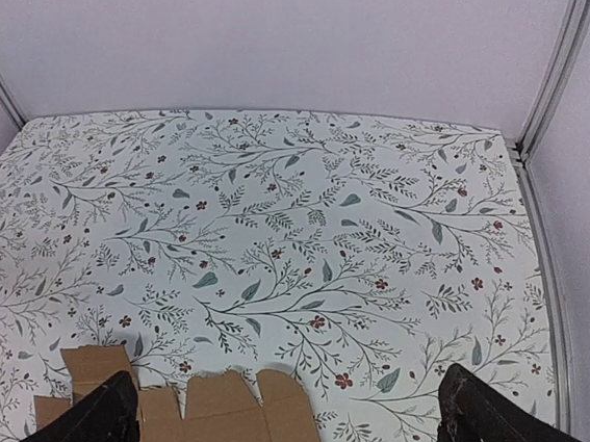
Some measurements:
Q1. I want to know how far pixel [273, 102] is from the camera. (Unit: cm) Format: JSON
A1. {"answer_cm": 62.6}

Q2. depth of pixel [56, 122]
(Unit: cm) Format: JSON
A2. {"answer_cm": 70.3}

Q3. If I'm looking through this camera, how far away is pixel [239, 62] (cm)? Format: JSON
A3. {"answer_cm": 56.6}

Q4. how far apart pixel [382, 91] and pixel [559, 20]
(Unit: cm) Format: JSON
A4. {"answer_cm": 33.1}

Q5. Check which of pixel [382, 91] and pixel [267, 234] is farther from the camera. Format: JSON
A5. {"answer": "pixel [382, 91]"}

